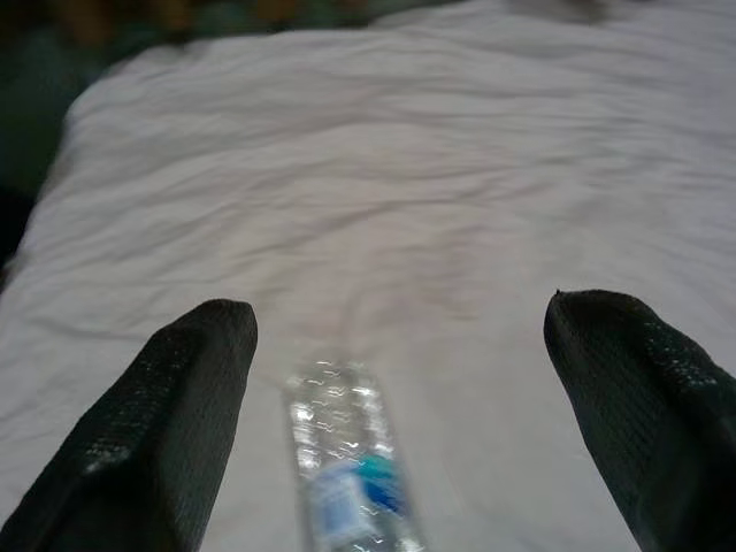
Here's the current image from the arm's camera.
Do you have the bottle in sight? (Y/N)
Y
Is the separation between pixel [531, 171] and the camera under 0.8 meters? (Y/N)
Y
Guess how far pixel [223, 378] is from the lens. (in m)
0.082 meters
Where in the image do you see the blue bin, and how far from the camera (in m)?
blue bin not visible
